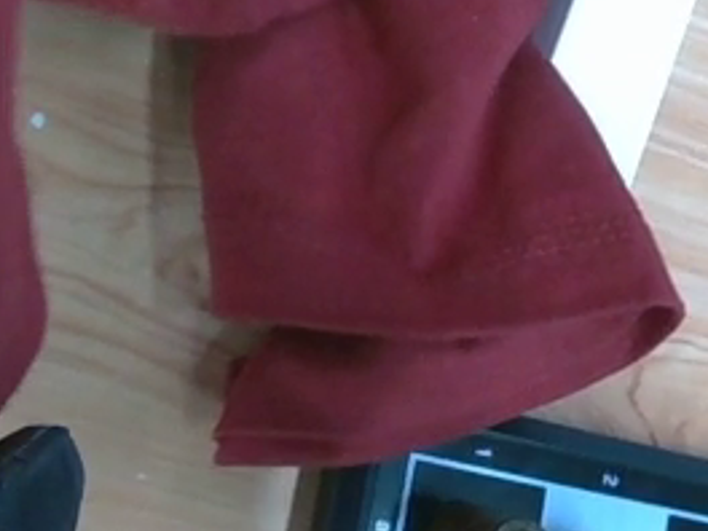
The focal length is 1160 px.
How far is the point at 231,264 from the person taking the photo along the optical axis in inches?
8.84

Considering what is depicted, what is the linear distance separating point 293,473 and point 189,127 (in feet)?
0.26

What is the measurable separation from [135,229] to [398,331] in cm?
6.8

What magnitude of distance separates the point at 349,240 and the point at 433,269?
18 mm

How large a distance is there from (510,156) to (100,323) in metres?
0.09

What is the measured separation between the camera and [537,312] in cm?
22.3

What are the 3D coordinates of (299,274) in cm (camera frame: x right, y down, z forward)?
(-1.0, 0.2, 22.1)

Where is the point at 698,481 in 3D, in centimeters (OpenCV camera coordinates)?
(8.0, 5.0, 26.3)

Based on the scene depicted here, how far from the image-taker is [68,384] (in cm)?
24.1

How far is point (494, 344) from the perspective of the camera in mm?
224

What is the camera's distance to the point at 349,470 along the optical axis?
0.797ft

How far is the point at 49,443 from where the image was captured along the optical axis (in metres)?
0.14

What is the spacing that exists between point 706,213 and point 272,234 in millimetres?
128

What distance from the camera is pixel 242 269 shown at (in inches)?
8.79

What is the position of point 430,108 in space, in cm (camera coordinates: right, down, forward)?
(1.6, -3.2, 24.4)

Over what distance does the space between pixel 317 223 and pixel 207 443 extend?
0.06 metres

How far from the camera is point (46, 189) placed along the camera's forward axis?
9.72 inches

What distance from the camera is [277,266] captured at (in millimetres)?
221
